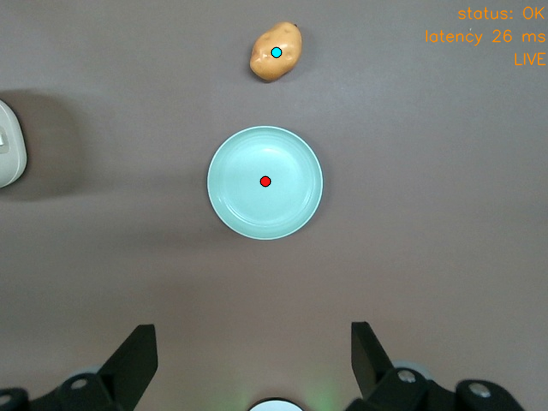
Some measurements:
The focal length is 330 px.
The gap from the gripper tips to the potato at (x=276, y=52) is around 43.8 cm.
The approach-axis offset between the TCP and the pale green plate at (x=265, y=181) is 42.5 cm.
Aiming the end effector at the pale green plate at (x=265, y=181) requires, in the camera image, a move up.
